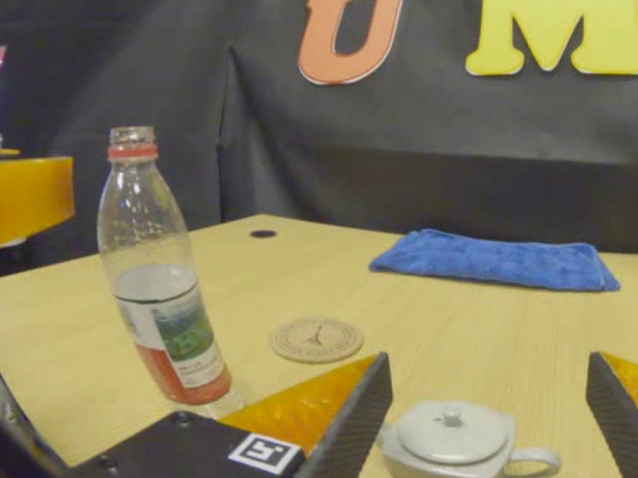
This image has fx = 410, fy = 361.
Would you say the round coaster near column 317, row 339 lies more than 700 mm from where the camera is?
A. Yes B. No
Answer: B. No
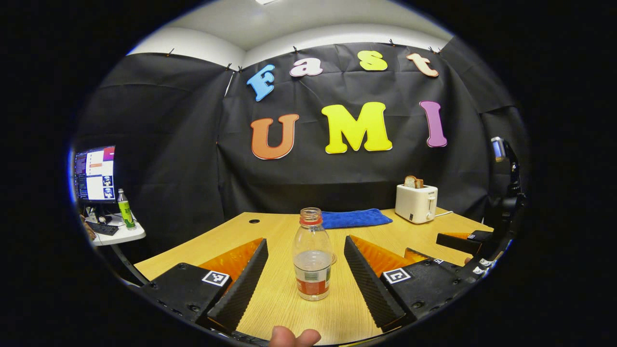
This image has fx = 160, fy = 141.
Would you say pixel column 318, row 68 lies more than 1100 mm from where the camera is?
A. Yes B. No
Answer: B. No
